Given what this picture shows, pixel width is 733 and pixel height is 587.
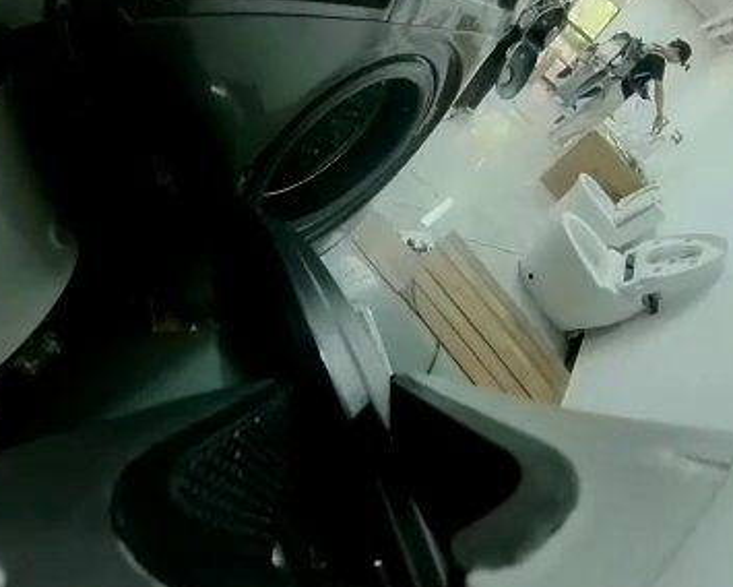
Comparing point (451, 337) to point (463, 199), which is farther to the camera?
point (463, 199)

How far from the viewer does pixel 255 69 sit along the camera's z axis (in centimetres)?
18.4

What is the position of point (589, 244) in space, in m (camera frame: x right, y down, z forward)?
(1.279, -0.227, 1.592)

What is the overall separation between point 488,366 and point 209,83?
126.4cm

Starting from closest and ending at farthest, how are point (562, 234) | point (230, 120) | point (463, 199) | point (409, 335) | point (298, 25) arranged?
point (298, 25), point (230, 120), point (409, 335), point (562, 234), point (463, 199)

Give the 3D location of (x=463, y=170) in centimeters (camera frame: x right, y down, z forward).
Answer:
(67.7, -81.4, 197.4)

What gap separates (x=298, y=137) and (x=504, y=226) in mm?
1887

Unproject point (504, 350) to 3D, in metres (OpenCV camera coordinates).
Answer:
(0.592, 0.256, 1.323)

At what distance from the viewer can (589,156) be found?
2.055 metres

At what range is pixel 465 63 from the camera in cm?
39.2

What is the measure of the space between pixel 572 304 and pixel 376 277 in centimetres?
125.1

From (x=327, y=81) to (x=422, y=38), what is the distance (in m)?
0.132

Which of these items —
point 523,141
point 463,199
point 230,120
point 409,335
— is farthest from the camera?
point 523,141

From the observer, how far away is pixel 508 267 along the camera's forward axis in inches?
68.47

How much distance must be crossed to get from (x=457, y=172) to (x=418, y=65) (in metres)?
1.758

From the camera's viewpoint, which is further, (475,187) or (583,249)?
(475,187)

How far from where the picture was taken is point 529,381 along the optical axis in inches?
52.76

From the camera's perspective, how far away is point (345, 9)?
177 mm

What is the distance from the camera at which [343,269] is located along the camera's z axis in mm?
960

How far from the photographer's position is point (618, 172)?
6.467 ft

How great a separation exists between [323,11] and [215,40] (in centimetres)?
8.6

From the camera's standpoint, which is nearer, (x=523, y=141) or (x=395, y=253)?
(x=395, y=253)

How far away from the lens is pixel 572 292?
5.104ft
